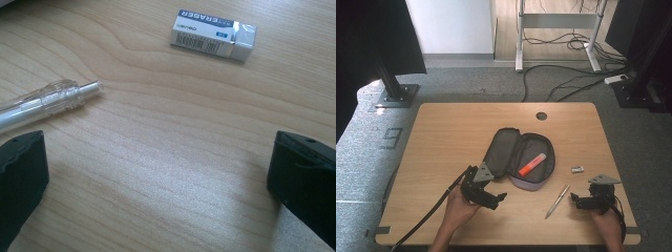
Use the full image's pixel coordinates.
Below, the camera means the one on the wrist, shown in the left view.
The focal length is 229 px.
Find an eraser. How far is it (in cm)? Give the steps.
Location: (213, 32)
Opposite edges: (173, 26), (253, 44)
Span in pixels = √((253 − 173)² + (44 − 26)²) = 82 px
True span ≈ 4.3 cm
Depth = focal length × true span / span in pixels = 229 × 4.3 / 82 = 12.0 cm
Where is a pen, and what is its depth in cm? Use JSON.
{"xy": [4, 121], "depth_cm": 10.1}
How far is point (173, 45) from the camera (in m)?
0.132
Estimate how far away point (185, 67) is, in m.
0.124
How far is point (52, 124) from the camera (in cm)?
10.9
